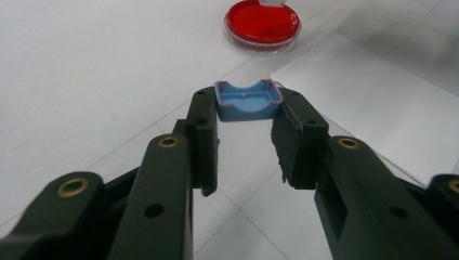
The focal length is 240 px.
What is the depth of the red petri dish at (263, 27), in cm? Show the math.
Actual size: about 7.4 cm
Edges: (225, 19), (297, 31)
Size in the image = sqrt((297 - 225)^2 + (31 - 19)^2) = 73 px
Distance from the camera = focal length * actual size / size in the image = 240 * 7.4 / 73 = 24.3 cm
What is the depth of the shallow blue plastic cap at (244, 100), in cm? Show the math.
Actual size: about 2.3 cm
Edges: (217, 101), (281, 99)
Size in the image = sqrt((281 - 217)^2 + (101 - 99)^2) = 64 px
Distance from the camera = focal length * actual size / size in the image = 240 * 2.3 / 64 = 8.6 cm
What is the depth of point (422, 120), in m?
0.194
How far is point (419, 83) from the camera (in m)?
0.218
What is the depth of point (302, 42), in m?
0.247
